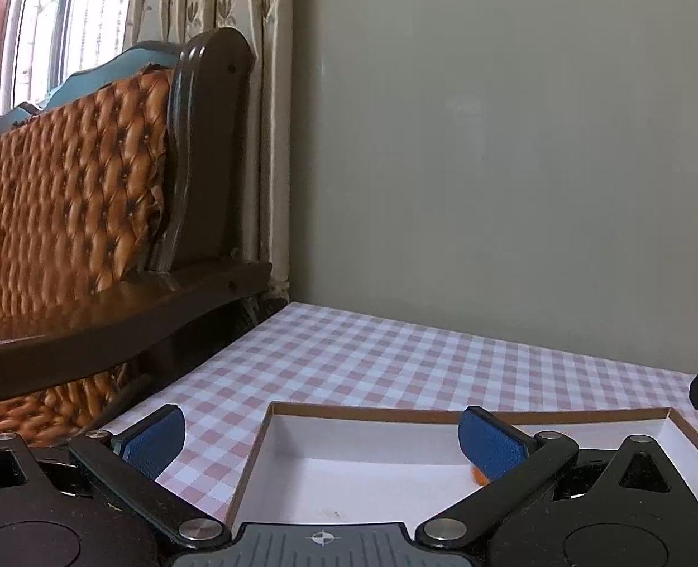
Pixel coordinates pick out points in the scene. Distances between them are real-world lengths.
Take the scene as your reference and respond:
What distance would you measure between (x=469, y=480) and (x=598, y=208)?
38.8 cm

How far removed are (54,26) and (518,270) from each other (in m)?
1.462

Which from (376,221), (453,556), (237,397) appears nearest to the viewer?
(453,556)

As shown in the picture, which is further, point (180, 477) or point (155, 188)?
point (155, 188)

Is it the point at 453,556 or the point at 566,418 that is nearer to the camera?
the point at 453,556

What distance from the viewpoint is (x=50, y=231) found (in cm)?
53.6

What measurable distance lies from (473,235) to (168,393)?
1.355 feet

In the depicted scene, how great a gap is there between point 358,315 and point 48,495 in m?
0.513

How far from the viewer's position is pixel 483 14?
0.453 metres

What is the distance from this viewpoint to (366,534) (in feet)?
0.191

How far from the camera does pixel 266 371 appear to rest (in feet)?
1.313

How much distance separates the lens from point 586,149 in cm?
44.9

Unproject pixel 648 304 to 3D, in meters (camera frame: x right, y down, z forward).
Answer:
(0.400, 0.022, 0.453)

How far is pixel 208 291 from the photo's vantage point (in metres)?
0.453

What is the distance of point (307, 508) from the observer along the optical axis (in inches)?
8.99

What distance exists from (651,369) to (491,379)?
0.242 meters

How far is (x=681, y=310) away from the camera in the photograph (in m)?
0.432

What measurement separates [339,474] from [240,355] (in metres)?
0.209

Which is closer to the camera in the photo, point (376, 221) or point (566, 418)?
point (566, 418)

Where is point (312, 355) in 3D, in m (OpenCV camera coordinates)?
(-0.038, 0.078, 0.444)

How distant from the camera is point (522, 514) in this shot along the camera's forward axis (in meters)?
0.060

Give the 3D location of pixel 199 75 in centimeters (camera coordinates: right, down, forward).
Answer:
(-18.1, -26.2, 44.9)

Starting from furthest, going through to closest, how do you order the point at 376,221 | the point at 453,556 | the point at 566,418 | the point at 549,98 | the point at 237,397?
the point at 376,221 → the point at 549,98 → the point at 237,397 → the point at 566,418 → the point at 453,556
